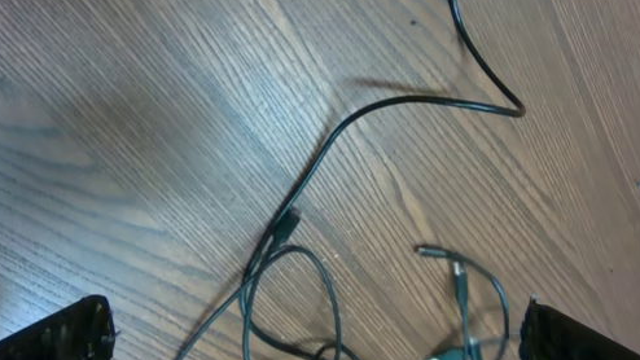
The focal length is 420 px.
Range to pixel x=638, y=47 in mm?
Answer:
That's 425 millimetres.
Range to pixel x=337, y=289 in mm?
Answer:
That's 356 millimetres.
Range to pixel x=268, y=168 in mm?
Answer:
That's 311 millimetres.
Range to pixel x=349, y=191 in mm?
Answer:
That's 339 millimetres.
